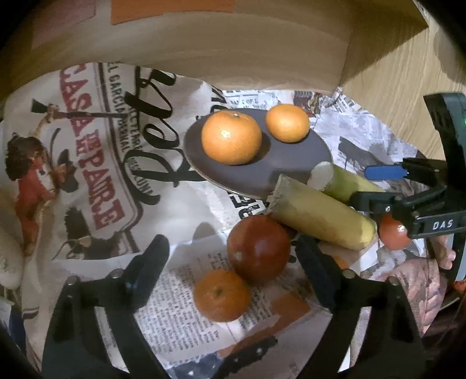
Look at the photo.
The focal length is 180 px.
Query: gripper aperture needed for the large orange at column 230, row 134 (millimeters)? Leave out the unit.
Result: 64
Query: The plate and the dark red tomato at column 258, row 245: which one is nearer to the camera?
Result: dark red tomato
Query: hey which is further back, the large orange at column 230, row 134 or the small orange at column 222, row 296
Result: large orange
